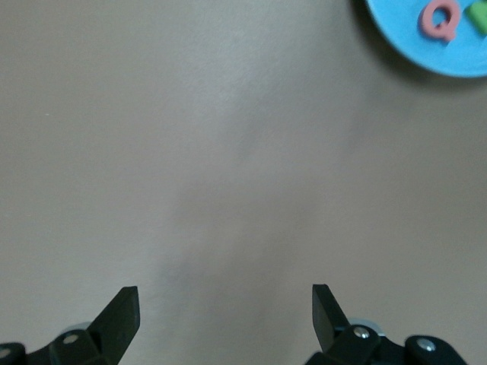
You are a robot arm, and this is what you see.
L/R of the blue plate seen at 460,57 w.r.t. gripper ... right
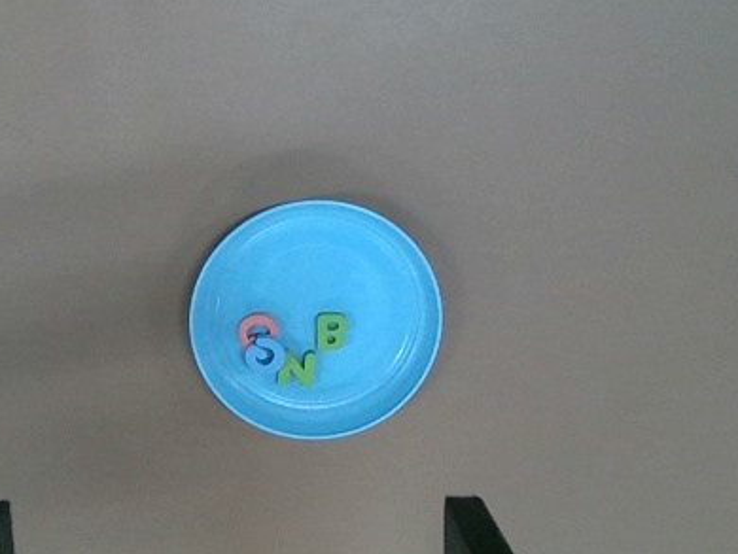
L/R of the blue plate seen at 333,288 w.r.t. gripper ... right
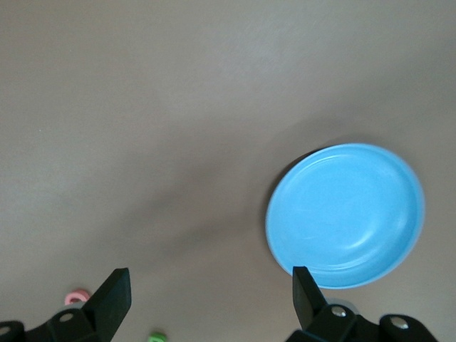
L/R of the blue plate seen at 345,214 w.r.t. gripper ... right
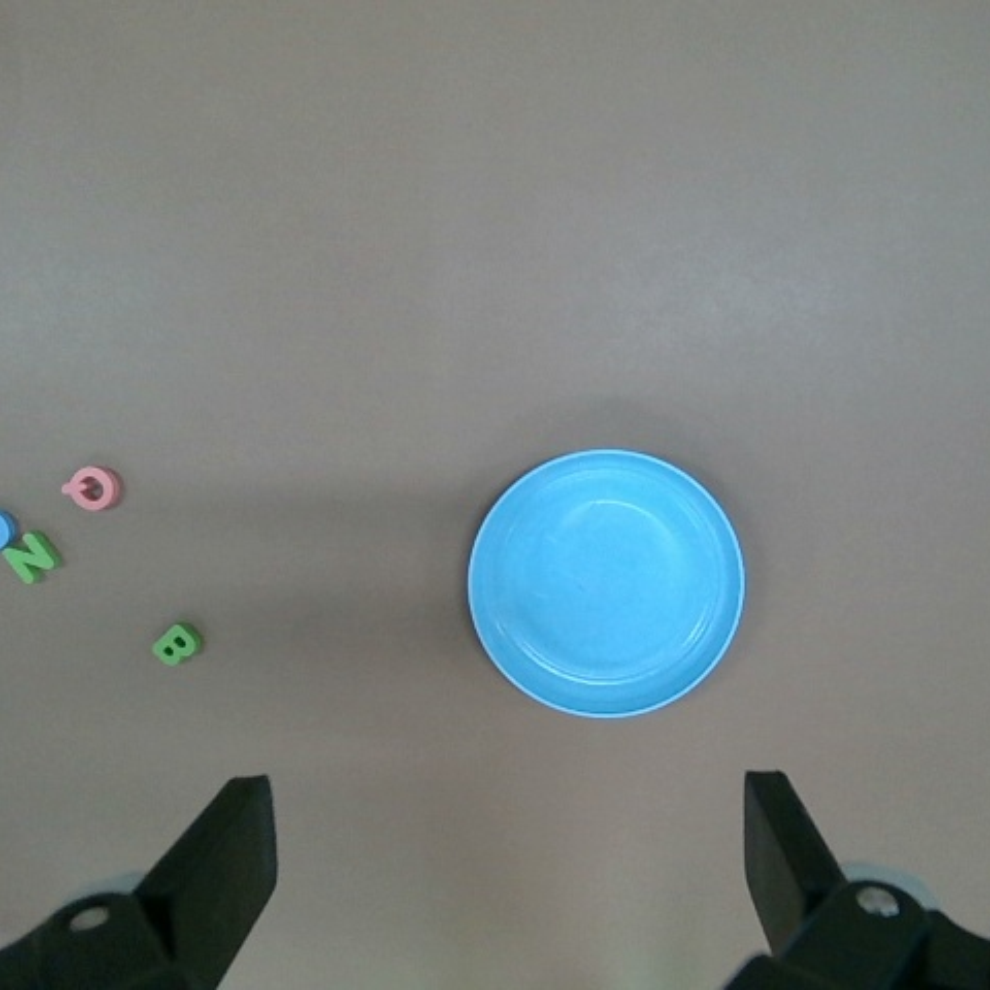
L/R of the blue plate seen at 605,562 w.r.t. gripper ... right
